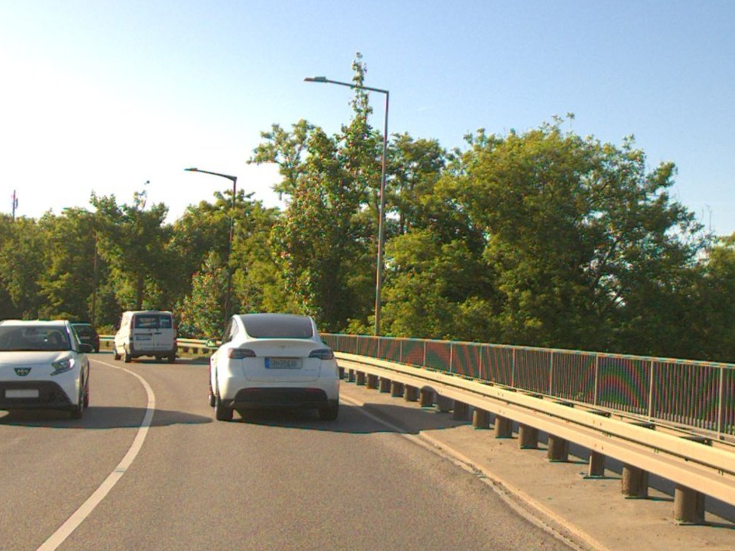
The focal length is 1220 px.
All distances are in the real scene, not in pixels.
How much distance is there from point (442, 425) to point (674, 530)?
8879mm

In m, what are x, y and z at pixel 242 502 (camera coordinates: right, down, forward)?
(-1.08, 1.88, 10.50)

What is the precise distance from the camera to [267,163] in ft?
166

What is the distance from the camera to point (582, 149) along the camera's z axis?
4296 cm

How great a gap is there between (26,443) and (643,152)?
30244mm

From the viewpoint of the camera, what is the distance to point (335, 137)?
45.9 meters

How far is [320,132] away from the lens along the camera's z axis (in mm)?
52678

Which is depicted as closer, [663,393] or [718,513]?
[718,513]

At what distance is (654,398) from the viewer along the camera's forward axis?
58.5 ft

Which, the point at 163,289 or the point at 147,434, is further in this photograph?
the point at 163,289

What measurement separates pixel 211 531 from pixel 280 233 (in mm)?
38133

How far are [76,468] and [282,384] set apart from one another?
5489 millimetres

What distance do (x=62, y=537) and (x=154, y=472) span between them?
3.93m

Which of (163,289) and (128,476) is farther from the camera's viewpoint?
(163,289)

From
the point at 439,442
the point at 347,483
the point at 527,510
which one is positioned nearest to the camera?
the point at 527,510

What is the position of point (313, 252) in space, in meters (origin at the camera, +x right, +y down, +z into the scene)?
(-2.16, -0.88, 48.60)

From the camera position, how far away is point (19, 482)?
38.5 ft

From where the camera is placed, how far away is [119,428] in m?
17.7

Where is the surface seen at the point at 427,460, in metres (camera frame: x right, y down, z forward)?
(0.66, 1.97, 13.47)

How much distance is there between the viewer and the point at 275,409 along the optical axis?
18159 mm

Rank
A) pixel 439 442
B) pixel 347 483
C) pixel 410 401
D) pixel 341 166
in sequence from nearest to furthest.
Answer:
pixel 347 483, pixel 439 442, pixel 410 401, pixel 341 166

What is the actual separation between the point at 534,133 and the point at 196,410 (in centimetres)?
2338

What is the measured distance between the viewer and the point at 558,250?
127ft
